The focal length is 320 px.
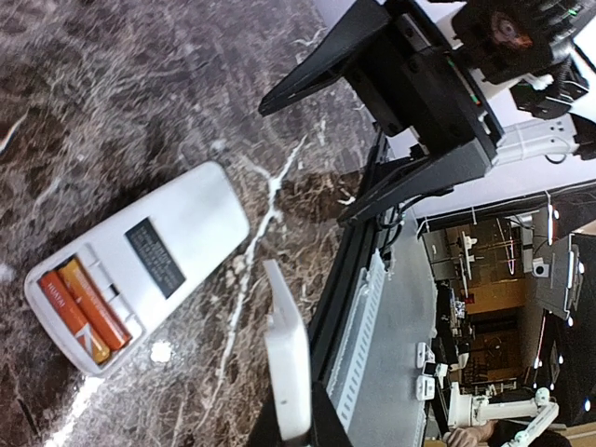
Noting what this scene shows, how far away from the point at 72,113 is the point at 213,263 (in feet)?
0.364

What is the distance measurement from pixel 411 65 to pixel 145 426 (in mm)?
232

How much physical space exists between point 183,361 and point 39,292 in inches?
3.53

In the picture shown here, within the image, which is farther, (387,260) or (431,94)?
(387,260)

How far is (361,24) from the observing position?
134 millimetres

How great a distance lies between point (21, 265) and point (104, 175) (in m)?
0.062

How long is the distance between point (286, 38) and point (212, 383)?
14.91 inches

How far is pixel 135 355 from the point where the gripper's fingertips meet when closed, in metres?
0.090

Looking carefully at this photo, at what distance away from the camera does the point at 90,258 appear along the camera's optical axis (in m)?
0.115

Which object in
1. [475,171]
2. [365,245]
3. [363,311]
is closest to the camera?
[475,171]

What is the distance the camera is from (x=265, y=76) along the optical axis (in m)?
0.294

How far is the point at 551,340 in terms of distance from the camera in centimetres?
372.1

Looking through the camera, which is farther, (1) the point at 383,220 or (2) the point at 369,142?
(2) the point at 369,142

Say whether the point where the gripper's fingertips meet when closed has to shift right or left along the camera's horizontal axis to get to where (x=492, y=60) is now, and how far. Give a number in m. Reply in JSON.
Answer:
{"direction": "right", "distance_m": 0.087}

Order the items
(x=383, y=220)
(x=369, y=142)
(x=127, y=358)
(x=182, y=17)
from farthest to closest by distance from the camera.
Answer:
1. (x=369, y=142)
2. (x=383, y=220)
3. (x=182, y=17)
4. (x=127, y=358)

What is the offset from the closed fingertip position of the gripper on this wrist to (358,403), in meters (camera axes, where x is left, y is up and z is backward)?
(-0.076, -0.149, -0.227)

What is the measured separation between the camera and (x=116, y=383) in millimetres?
123

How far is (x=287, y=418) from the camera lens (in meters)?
0.062

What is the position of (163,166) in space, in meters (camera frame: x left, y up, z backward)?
(0.074, 0.034, -0.175)

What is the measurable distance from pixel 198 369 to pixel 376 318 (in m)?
0.297

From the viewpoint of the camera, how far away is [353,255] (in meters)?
0.385

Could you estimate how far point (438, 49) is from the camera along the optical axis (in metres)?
0.140

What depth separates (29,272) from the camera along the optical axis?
97 millimetres

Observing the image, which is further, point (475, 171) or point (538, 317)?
point (538, 317)

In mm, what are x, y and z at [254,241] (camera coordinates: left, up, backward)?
(26, -12, -233)

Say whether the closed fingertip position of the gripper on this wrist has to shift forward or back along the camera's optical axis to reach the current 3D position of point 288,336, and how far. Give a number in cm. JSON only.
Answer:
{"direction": "back", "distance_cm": 3.6}

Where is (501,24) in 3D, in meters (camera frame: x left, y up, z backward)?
(-0.080, 0.076, -0.086)
